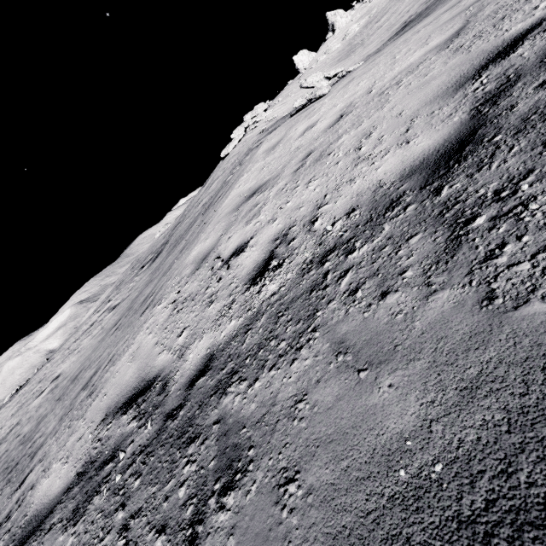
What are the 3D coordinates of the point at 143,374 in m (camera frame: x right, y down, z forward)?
(-1.78, 1.39, 3.75)

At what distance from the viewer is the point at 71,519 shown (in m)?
2.49

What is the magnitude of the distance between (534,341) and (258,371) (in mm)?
1553

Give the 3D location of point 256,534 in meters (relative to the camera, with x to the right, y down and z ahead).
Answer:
(-0.07, 1.08, 1.12)

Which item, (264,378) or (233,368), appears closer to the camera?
(264,378)

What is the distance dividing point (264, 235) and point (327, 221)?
3.82 feet

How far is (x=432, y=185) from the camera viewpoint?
84.7 inches

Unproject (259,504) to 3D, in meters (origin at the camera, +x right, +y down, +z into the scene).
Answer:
(-0.06, 1.03, 1.21)

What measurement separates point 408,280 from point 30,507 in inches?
207

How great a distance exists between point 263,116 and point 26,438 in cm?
2458

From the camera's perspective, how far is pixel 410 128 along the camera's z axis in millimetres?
3145

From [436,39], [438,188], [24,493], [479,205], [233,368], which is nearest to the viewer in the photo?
[479,205]

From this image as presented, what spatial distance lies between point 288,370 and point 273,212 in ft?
9.84

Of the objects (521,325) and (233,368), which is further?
(233,368)

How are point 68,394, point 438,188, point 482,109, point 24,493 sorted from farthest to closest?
1. point 68,394
2. point 24,493
3. point 482,109
4. point 438,188

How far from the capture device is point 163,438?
2346 millimetres

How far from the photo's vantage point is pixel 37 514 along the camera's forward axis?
10.8 feet

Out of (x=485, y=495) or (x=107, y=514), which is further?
(x=107, y=514)

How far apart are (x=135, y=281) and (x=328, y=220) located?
61.9 ft

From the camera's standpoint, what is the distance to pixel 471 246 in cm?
141

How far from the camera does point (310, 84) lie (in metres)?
10.0

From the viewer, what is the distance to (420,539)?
0.77 m

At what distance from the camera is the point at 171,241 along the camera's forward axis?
18031 millimetres
